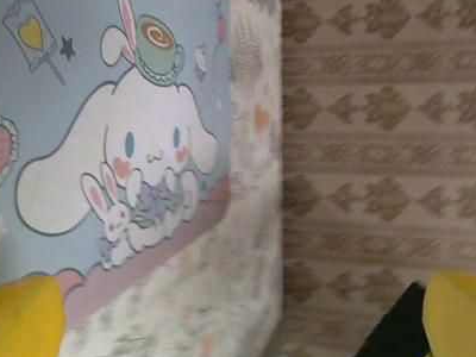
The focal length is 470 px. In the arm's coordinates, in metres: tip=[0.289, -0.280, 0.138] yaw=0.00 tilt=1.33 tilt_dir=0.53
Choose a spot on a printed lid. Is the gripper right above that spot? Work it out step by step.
Printed lid: pixel (52, 76)
Where the gripper would land: (41, 278)
Offset right in the picture ~ 0.001 m
Offset up in the picture ~ 0.047 m
Picture right, in the arm's axes = (cos(yaw), sin(yaw)) = (cos(0.00), sin(0.00)) = (1.000, 0.000)
Picture up, in the arm's axes = (-sin(yaw), cos(yaw)) = (0.000, 1.000)
Move = offset right * picture right + offset up * picture up = 0.001 * (1.000, 0.000) + 0.047 * (0.000, 1.000) = (0.001, 0.047) m
Target = tip + move = (0.289, -0.280) + (0.001, 0.047) = (0.290, -0.233) m
Length of the move = sqrt(0.001**2 + 0.047**2) = 0.047 m
Lined up (within 0.02 m)? 0.047 >= 0.02, so no
